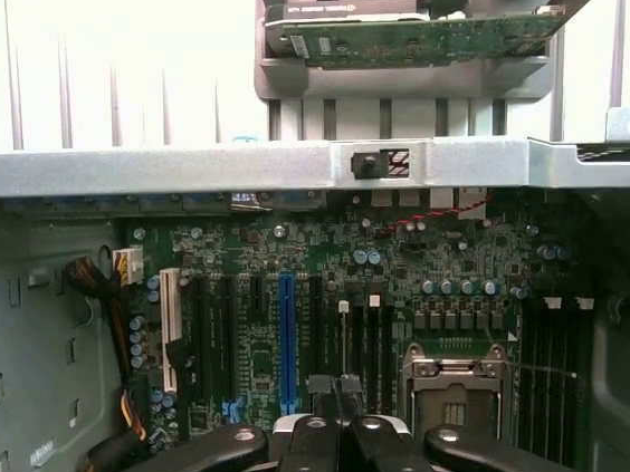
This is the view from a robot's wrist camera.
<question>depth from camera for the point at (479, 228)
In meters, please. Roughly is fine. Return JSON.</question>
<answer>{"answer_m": 0.30}</answer>
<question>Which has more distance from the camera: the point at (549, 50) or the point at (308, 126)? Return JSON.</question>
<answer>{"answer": "point at (308, 126)"}</answer>
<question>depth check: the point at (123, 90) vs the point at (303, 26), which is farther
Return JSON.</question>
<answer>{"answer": "point at (123, 90)"}</answer>
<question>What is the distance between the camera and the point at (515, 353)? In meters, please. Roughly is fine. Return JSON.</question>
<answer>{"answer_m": 0.30}</answer>
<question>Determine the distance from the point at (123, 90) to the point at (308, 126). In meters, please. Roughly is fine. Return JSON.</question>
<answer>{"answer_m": 0.14}</answer>
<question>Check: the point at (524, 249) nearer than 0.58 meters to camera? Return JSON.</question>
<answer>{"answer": true}</answer>
